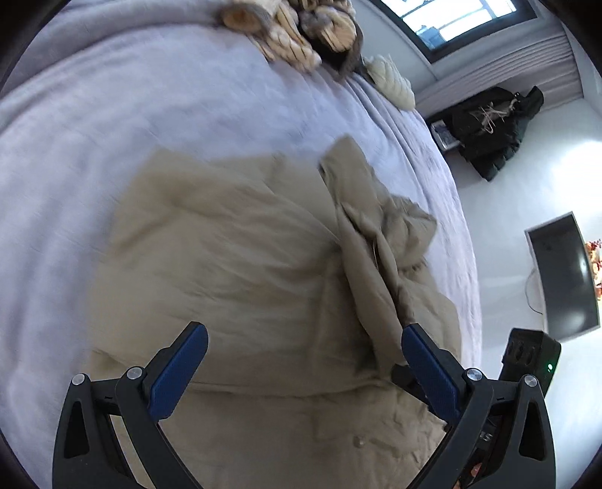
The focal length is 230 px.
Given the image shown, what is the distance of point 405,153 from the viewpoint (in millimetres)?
599

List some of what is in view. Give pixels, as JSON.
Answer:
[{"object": "crumpled sleeve", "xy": [376, 233]}, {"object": "dark coat", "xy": [489, 132]}, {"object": "black screen", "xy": [564, 278]}]

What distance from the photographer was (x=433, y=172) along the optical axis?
29.45 inches

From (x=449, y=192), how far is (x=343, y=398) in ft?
2.918

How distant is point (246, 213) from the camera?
0.540 feet

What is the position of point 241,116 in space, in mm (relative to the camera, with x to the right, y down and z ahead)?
(-81, -183, 255)

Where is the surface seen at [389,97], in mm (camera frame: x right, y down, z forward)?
(340, -640, 727)

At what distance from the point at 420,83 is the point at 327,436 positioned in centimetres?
204.7

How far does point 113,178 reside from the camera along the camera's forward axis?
5.90 inches

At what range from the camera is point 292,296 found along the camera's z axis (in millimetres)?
178

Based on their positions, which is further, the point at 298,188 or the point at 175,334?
the point at 298,188

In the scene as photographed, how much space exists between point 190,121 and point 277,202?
157mm

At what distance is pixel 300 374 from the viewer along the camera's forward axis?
0.165 m

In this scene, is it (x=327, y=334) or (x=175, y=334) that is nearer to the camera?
(x=175, y=334)

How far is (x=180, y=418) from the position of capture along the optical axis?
106mm

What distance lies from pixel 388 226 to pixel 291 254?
0.530ft

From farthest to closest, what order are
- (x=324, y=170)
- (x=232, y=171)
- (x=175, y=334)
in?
(x=324, y=170)
(x=232, y=171)
(x=175, y=334)

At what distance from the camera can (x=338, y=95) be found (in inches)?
18.09
